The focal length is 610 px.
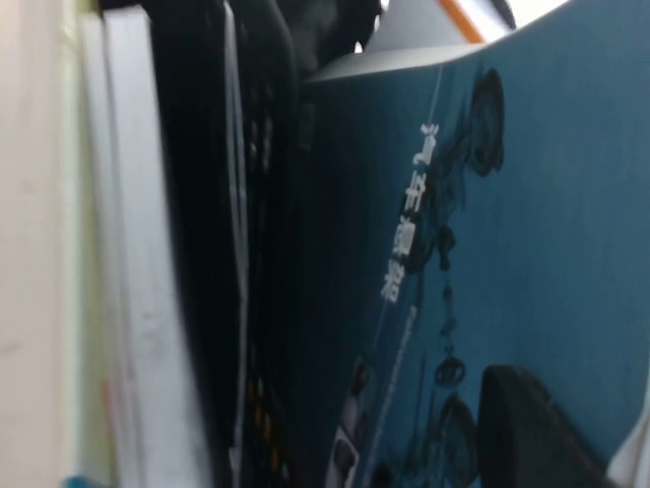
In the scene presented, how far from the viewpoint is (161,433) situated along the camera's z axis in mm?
143

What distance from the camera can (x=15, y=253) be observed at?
13.4 cm

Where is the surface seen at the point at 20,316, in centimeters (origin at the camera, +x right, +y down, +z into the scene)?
(-6.4, 1.5, 12.9)

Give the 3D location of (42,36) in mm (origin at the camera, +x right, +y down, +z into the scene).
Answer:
(-75, -55, 161)

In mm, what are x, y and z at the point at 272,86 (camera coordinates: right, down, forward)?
(-19, -56, 215)

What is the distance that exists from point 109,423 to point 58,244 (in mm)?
41

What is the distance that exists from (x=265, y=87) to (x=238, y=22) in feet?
0.077

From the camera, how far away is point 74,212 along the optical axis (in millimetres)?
142

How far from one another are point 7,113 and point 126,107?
0.093 ft

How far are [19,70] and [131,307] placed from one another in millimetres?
67

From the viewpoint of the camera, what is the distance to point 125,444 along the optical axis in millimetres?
136

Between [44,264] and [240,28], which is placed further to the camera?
[240,28]

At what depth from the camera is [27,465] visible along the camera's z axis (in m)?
0.116

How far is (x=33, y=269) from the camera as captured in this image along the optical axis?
0.439 ft

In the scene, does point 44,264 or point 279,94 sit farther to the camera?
point 279,94

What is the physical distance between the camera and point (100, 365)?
136 millimetres

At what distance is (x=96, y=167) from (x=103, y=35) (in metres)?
0.042

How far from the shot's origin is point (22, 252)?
13.5 cm

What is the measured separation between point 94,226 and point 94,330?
0.027 m

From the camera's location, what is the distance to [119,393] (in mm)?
139

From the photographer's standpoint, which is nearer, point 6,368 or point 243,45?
point 6,368
